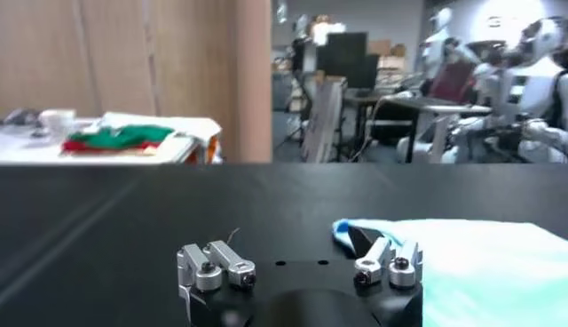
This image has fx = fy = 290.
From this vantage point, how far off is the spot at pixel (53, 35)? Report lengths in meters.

The estimated depth of the spot at pixel (53, 35) from the camera is 1.714 meters.

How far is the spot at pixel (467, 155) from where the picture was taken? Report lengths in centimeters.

From the lens, the spot at pixel (467, 155) is about 339.0 centimeters away.

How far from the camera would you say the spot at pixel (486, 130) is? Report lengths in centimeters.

Looking through the camera, the spot at pixel (486, 130) is about 203.1 centimeters away.

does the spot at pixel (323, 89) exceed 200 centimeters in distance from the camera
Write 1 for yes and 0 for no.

1

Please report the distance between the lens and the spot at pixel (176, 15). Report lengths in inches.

Measured from the camera, the spot at pixel (176, 15) is 63.3 inches away.

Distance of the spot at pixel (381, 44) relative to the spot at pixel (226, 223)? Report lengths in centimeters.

distance from the spot at pixel (226, 223) to the spot at pixel (381, 44) is roughly 678.6 centimeters

